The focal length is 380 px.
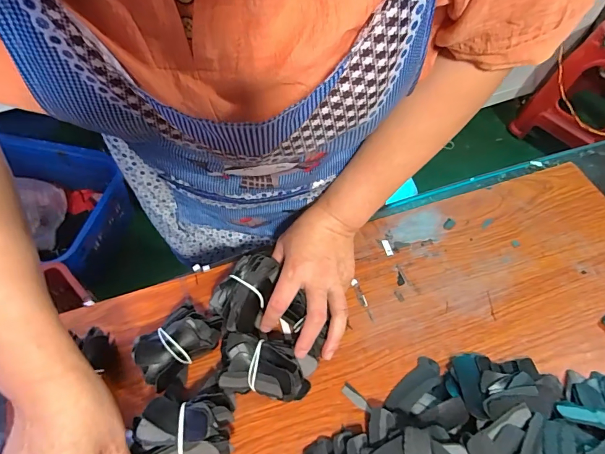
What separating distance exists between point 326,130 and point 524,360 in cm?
37.6

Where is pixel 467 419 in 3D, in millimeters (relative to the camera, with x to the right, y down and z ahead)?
(170, 197, 390)

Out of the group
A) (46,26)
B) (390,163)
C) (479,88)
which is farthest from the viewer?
(390,163)

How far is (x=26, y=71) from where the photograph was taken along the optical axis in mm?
212

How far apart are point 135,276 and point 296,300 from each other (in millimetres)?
1056

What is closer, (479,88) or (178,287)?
(479,88)

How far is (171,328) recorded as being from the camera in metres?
0.413

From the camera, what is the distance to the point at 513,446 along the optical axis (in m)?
0.372

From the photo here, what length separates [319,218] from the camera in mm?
432

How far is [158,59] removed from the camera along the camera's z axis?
210 millimetres

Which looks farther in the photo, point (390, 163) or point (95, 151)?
point (95, 151)

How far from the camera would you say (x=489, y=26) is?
256mm

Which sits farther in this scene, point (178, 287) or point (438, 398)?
point (178, 287)

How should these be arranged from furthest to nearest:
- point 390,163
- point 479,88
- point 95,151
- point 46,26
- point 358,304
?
point 95,151 > point 358,304 > point 390,163 > point 479,88 > point 46,26

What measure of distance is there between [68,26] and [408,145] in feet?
0.982

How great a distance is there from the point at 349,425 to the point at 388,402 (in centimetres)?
5.0

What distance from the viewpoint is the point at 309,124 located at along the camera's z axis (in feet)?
0.794

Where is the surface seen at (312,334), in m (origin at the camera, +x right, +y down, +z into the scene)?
(0.011, 0.114, 0.403)

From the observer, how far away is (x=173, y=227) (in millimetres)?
617

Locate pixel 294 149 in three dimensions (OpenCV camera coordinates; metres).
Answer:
(-0.005, -0.052, 0.257)

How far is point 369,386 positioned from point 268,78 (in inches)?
13.94

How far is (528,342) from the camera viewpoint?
456mm

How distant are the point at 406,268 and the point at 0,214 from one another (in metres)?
0.429
